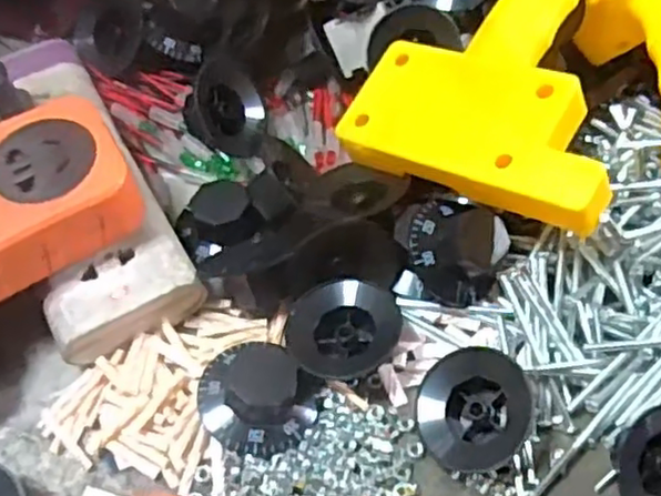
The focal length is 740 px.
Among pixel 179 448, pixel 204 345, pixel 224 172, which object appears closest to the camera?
pixel 179 448

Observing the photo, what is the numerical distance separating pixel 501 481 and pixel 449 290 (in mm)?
87

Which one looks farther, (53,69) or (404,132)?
(53,69)

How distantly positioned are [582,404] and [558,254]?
0.065 meters

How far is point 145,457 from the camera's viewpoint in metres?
0.294

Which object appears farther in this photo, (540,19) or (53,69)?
(53,69)

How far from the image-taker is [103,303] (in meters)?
0.309

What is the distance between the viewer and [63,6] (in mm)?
426

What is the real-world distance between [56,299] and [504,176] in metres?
0.192

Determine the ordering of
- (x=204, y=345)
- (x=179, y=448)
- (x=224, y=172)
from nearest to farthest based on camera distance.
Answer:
1. (x=179, y=448)
2. (x=204, y=345)
3. (x=224, y=172)

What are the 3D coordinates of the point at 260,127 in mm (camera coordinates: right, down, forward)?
(-36, -62, 383)

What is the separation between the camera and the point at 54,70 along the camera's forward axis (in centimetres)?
38.3

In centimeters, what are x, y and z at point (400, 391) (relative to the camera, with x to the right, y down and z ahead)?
(3.1, 6.2, 31.4)

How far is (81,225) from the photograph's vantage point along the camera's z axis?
296mm

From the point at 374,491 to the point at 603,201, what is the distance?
0.476 ft

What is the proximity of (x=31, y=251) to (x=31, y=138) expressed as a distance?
5.1 centimetres

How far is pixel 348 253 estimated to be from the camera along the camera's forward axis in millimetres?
325

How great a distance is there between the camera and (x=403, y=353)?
1.049ft

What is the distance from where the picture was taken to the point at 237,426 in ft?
0.967

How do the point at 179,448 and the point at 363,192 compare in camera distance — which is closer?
the point at 179,448

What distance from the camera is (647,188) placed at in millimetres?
343

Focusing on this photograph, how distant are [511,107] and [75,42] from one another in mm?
246

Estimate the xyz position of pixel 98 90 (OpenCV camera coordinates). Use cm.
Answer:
(-12.3, -8.3, 39.9)
